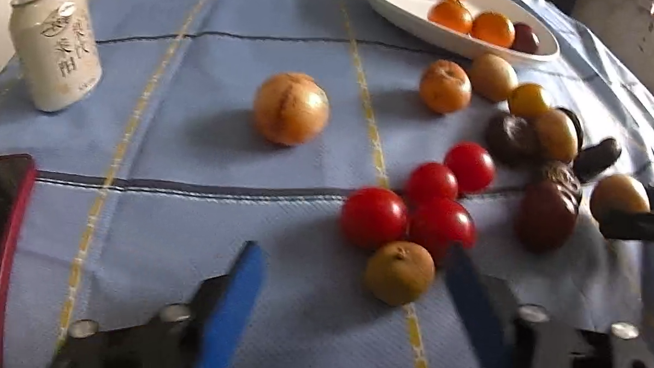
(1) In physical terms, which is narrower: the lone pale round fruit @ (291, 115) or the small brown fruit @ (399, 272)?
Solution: small brown fruit
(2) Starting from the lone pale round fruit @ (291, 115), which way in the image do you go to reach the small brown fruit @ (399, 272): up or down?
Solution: down
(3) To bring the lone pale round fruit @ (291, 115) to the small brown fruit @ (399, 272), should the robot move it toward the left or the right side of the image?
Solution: right
